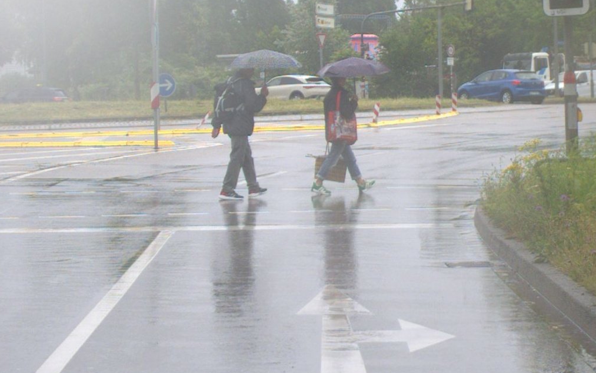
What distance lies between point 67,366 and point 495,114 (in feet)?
170

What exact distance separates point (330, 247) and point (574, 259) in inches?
425

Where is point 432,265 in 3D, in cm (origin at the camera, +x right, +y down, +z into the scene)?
(420, 244, 6274)

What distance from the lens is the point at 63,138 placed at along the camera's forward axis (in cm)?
4339

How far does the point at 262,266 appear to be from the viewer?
965 inches

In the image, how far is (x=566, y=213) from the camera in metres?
16.5

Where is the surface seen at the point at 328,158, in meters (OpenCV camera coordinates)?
(0.38, -0.35, 25.52)

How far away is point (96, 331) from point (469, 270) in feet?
167

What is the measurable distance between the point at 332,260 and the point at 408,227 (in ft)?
123

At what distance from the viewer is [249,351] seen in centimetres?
2439

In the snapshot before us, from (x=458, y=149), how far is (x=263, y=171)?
126ft

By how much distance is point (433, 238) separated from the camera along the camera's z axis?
6272 centimetres

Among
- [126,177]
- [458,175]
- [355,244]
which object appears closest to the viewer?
[355,244]

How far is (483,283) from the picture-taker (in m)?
62.5

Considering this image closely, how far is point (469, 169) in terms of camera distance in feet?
205

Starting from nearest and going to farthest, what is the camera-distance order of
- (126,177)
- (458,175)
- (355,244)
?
(355,244), (126,177), (458,175)

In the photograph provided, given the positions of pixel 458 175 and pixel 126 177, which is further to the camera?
pixel 458 175

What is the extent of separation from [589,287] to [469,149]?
41406 millimetres

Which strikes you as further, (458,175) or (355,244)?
(458,175)

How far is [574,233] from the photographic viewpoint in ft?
49.7

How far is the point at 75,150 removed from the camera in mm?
37910

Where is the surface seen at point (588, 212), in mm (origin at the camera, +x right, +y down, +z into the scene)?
(2271, 204, 15721)
